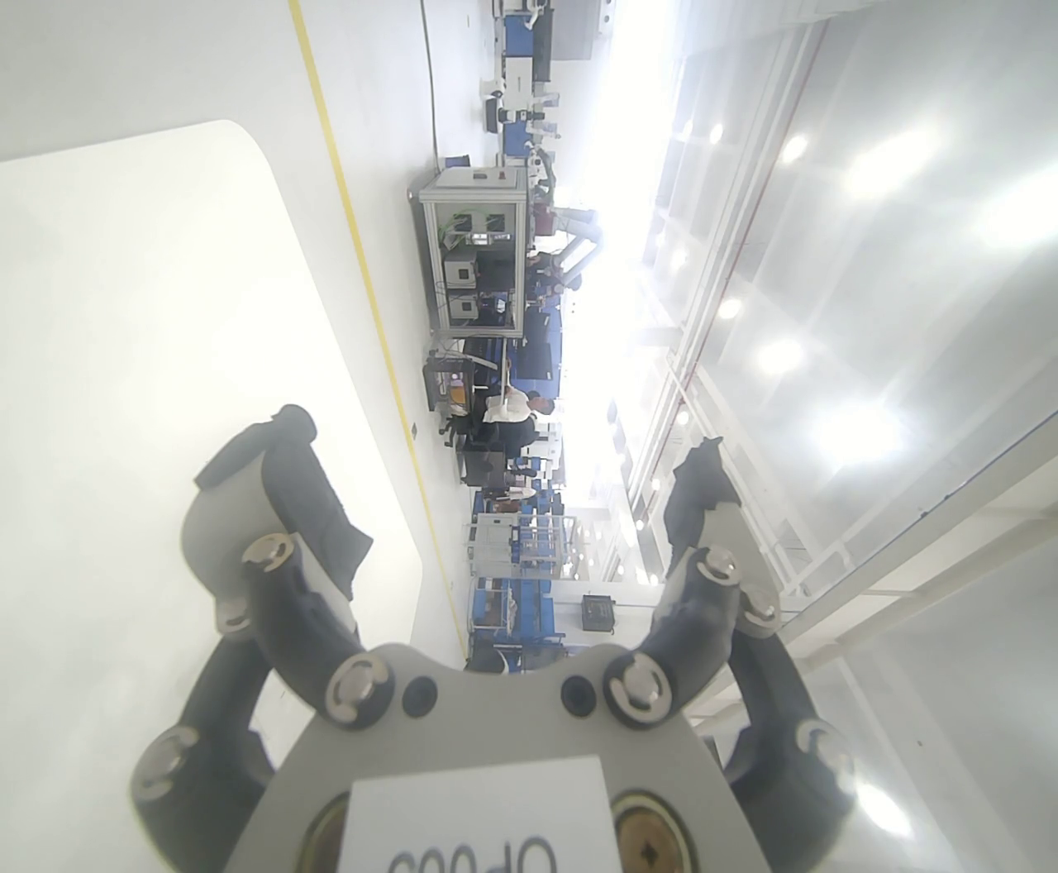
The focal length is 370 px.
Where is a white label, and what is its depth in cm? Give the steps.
Pixel: (541, 817)
Edge pixels: (348, 814), (610, 814)
Size in the image = 610 - 348 = 262 px
Actual size ≈ 3.8 cm
Depth = focal length × actual size / size in the image = 370 × 3.8 / 262 = 5.4 cm
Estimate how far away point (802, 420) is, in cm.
393.9
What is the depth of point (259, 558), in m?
0.084
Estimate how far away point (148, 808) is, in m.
0.065
